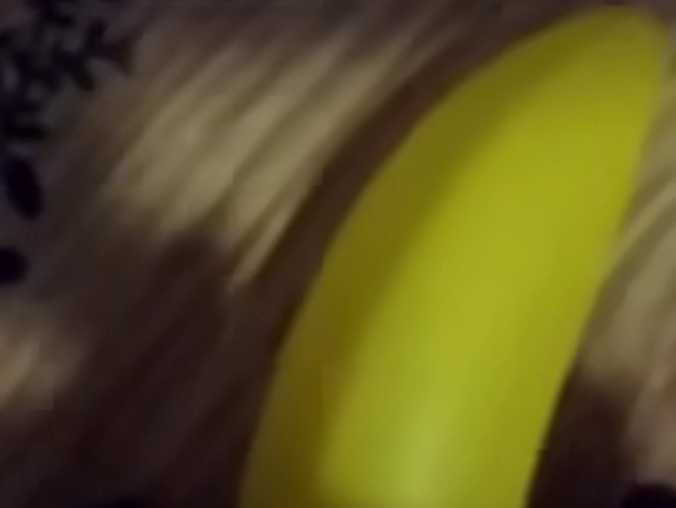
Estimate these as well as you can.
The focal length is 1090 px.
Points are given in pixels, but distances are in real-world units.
> What is the Euclidean distance between pixel 107,391 and pixel 35,231? Tell me briefly.
Straight line: 1.0 inches.
> Need depth of pixel 416,74 from the camera. Tell me briefly.
5.7 inches from the camera.
> Pixel 604,298 — depth? Tell me briefly.
6.0 inches, roughly.
